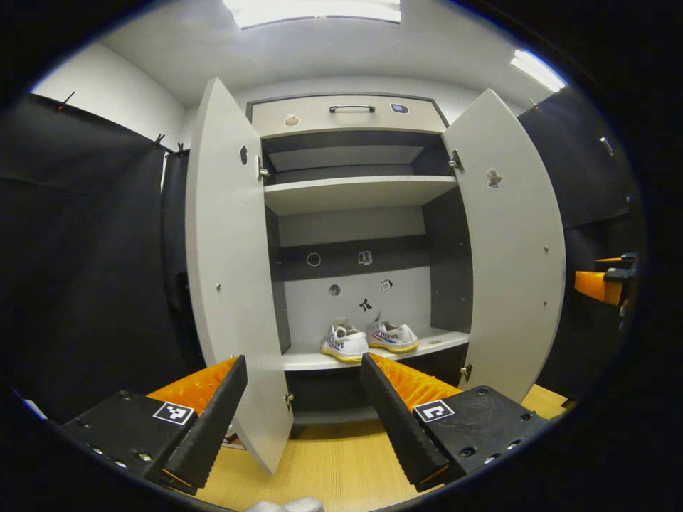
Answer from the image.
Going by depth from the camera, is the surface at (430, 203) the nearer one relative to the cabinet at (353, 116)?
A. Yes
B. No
B. No
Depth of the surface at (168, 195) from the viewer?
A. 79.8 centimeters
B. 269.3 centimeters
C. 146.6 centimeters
A. 79.8 centimeters
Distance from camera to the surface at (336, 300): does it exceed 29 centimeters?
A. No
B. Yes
B. Yes
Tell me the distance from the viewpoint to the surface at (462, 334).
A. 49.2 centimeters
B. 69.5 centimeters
A. 49.2 centimeters
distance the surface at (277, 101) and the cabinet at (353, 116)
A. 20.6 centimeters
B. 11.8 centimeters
A. 20.6 centimeters
